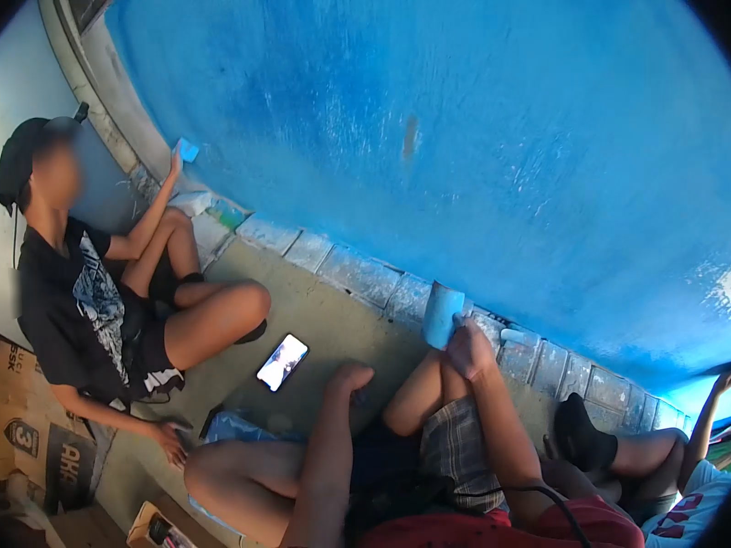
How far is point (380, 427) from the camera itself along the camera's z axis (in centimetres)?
50.5

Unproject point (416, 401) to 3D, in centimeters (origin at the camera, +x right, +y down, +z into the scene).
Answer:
(10.2, 24.7, 50.0)

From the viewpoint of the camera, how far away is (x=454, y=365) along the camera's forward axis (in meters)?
0.484

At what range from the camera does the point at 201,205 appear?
37.21 inches

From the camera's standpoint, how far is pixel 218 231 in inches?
35.83

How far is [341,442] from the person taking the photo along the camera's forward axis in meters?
0.404

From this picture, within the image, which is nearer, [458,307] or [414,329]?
[458,307]

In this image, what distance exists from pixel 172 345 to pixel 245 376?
19.8cm

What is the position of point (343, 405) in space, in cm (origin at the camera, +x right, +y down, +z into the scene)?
(-3.9, 24.5, 48.3)

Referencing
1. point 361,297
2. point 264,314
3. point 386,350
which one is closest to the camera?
point 264,314

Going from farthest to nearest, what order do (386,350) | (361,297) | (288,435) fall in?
(361,297)
(386,350)
(288,435)

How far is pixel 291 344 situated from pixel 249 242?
363mm

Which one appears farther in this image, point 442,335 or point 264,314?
point 264,314

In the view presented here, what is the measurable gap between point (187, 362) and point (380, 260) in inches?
22.39

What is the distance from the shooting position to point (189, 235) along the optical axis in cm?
75.1

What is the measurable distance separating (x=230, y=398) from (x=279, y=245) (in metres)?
0.461

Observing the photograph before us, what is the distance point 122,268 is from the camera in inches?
25.69

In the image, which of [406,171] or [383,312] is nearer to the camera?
[406,171]

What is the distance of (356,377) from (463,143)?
47.4 cm

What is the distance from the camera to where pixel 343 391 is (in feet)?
1.671

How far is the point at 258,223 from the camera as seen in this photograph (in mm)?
861

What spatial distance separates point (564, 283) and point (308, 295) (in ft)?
1.996

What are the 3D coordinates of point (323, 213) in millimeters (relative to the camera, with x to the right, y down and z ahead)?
(-110, -160, 730)
